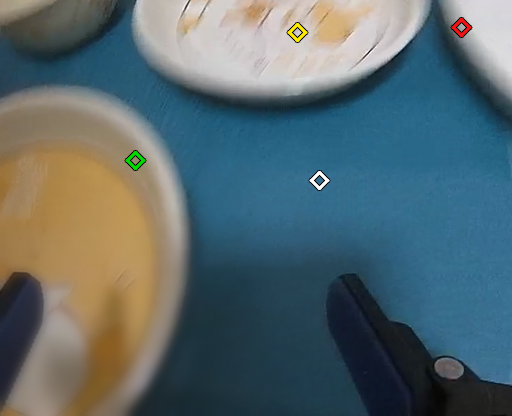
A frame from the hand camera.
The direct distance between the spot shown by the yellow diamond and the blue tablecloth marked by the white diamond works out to 9.8 centimeters.
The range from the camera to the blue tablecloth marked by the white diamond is 19.8 centimeters.
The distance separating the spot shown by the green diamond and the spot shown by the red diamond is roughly 18.8 centimeters.
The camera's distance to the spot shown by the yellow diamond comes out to 23.7 centimeters.
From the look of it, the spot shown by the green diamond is 18.8 centimeters from the camera.
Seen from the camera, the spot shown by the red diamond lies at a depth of 20.2 centimeters.
